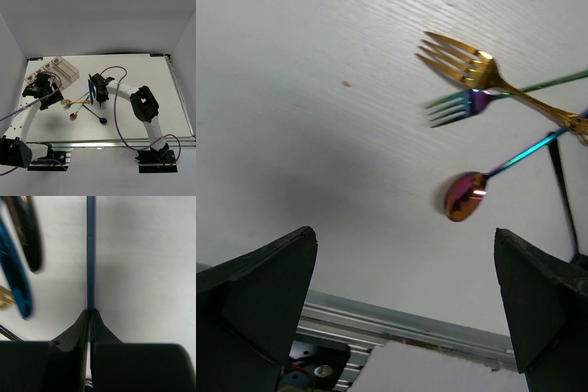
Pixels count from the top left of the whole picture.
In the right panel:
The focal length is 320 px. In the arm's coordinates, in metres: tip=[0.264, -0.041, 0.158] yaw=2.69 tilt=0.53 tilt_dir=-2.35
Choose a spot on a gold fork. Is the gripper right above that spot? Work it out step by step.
Gold fork: pixel (487, 69)
Going straight down, the gripper lands at: (379, 155)
Gap right in the image ≈ 0.089 m
Gap up in the image ≈ 0.071 m
Image right, in the arm's axes = (cos(yaw), sin(yaw)) = (cos(2.69), sin(2.69)) = (-0.900, 0.436)
Image up, in the arm's axes = (-sin(yaw), cos(yaw)) = (-0.436, -0.900)
Move = gap right × image right + gap up × image up = 0.089 × (-0.900, 0.436) + 0.071 × (-0.436, -0.900) = (-0.111, -0.025) m
Goal = tip + move = (0.264, -0.041) + (-0.111, -0.025) = (0.153, -0.066) m
Length of the move = √((-0.111)² + (-0.025)²) = 0.114 m
Lined up (within 0.02 m)? 0.114 ≥ 0.02, so no
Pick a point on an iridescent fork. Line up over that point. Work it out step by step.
Iridescent fork: pixel (461, 104)
Going straight down, the gripper lands at: (379, 155)
Gap right in the image ≈ 0.072 m
Gap up in the image ≈ 0.043 m
Image right, in the arm's axes = (cos(yaw), sin(yaw)) = (cos(2.69), sin(2.69)) = (-0.900, 0.436)
Image up, in the arm's axes = (-sin(yaw), cos(yaw)) = (-0.436, -0.900)
Move = gap right × image right + gap up × image up = 0.072 × (-0.900, 0.436) + 0.043 × (-0.436, -0.900) = (-0.084, -0.007) m
Goal = tip + move = (0.264, -0.041) + (-0.084, -0.007) = (0.180, -0.048) m
Length of the move = √((-0.084)² + (-0.007)²) = 0.084 m
Lined up before moving (within 0.02 m)? 0.084 ≥ 0.02, so no
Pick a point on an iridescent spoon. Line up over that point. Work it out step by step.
Iridescent spoon: pixel (464, 196)
Going straight down, the gripper lands at: (379, 155)
Gap right in the image ≈ 0.073 m
Gap up in the image ≈ -0.037 m
Image right, in the arm's axes = (cos(yaw), sin(yaw)) = (cos(2.69), sin(2.69)) = (-0.900, 0.436)
Image up, in the arm's axes = (-sin(yaw), cos(yaw)) = (-0.436, -0.900)
Move = gap right × image right + gap up × image up = 0.073 × (-0.900, 0.436) + (-0.037) × (-0.436, -0.900) = (-0.050, 0.065) m
Goal = tip + move = (0.264, -0.041) + (-0.050, 0.065) = (0.214, 0.024) m
Length of the move = √((-0.050)² + 0.065²) = 0.082 m
Lined up before moving (within 0.02 m)? 0.082 ≥ 0.02, so no
